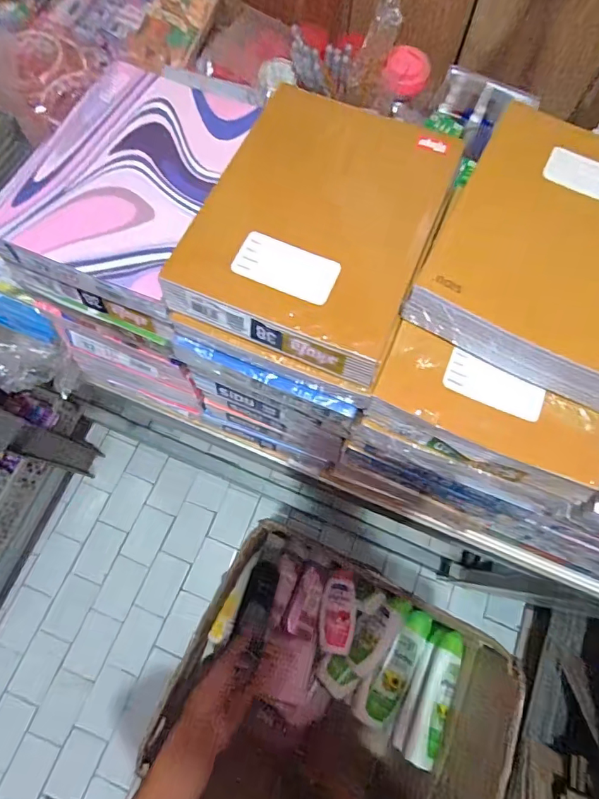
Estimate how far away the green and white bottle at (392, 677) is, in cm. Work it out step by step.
Edge pixels: (426, 613), (363, 724)
Real size ~ 18.5 cm
Size in the image = sqrt((426 - 363)**2 + (724 - 613)**2) = 128 px
Focal length ~ 460 px
Depth = focal length * real size / size in the image = 460 * 18.5 / 128 = 66.5 cm
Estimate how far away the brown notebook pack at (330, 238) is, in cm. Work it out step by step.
Edge pixels: (344, 103), (248, 349)
Real size ~ 20.3 cm
Size in the image = sqrt((344 - 248)**2 + (349 - 103)**2) = 264 px
Depth = focal length * real size / size in the image = 460 * 20.3 / 264 = 35.4 cm
